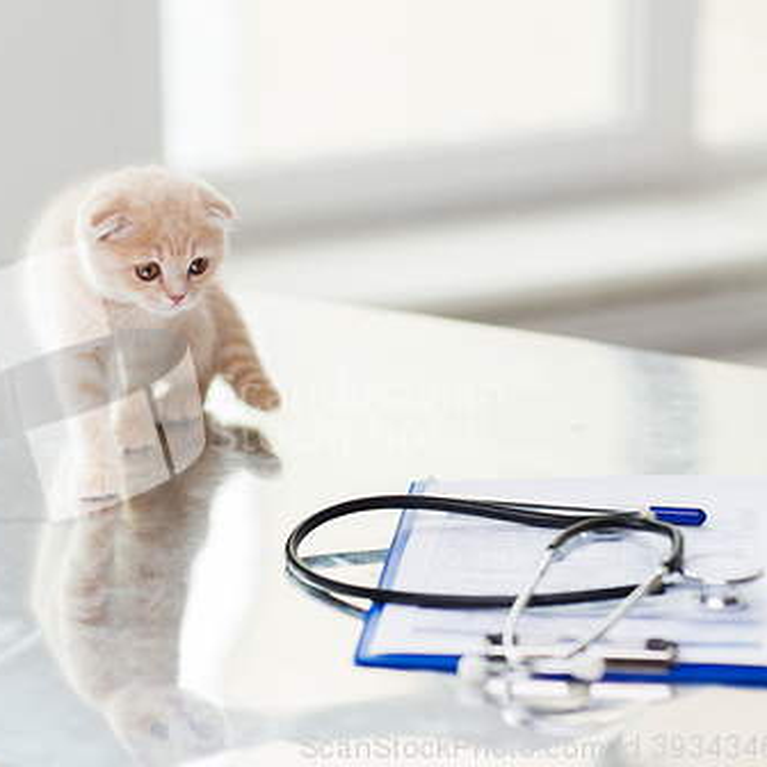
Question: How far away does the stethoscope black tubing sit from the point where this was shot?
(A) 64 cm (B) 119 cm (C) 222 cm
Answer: B

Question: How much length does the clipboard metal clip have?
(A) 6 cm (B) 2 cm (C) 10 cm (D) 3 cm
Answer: C

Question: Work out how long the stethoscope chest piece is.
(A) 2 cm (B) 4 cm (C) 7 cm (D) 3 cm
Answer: B

